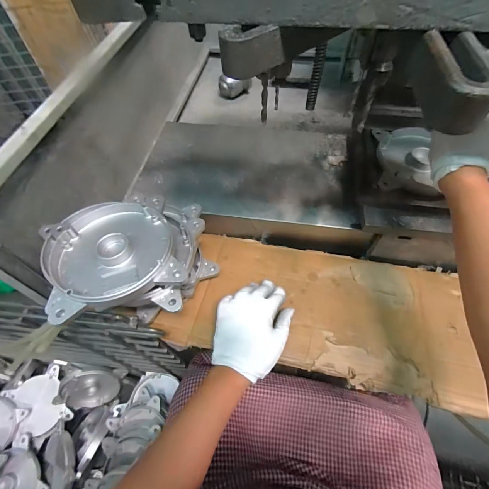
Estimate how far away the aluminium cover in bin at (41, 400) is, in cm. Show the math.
Endpoints: (0, 396), (59, 372)
Actual span ≈ 16.6 cm
Apparent span = √((59 − 0)² + (396 − 372)²) = 64 px
Focal length ≈ 290 px
Distance = focal length × actual span ÷ apparent span = 290 × 16.6 ÷ 64 = 75.2 cm
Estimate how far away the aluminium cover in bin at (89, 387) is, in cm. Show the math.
Endpoints: (59, 387), (120, 387)
Actual span ≈ 15.9 cm
Apparent span = 120 − 59 = 61 px
Distance = focal length × actual span ÷ apparent span = 290 × 15.9 ÷ 61 = 75.6 cm
